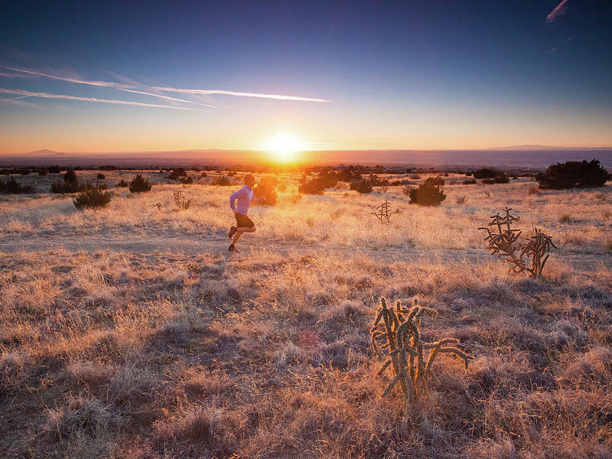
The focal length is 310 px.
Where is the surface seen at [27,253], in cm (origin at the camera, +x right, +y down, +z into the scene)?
(-789, 68, 847)

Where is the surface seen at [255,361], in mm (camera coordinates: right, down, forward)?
(-658, 1716, 4017)

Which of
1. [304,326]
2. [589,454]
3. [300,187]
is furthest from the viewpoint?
[300,187]

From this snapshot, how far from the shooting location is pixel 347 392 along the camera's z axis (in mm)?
3363

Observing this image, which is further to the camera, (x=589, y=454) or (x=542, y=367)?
(x=542, y=367)

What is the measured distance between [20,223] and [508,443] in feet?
55.5

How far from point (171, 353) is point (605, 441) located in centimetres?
452

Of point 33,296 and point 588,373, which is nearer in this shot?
point 588,373

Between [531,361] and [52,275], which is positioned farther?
[52,275]

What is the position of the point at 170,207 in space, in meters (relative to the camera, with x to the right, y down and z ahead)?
(-7.46, -1.20, 16.80)

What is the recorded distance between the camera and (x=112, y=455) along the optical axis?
8.53 feet

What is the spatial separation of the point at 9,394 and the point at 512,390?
5.51m

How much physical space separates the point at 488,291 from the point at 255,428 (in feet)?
16.9

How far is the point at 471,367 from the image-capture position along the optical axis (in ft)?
12.4

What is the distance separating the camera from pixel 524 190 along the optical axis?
96.4 ft

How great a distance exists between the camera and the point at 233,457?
2624mm

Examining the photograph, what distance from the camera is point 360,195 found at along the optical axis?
1052 inches

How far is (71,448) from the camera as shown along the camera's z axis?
263cm

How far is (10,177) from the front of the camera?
3135 cm

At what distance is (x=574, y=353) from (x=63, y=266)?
1011cm

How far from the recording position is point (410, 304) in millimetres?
5654

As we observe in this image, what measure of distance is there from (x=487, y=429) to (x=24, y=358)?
17.3 ft

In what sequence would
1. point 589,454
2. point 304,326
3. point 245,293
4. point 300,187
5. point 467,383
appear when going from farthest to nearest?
point 300,187
point 245,293
point 304,326
point 467,383
point 589,454
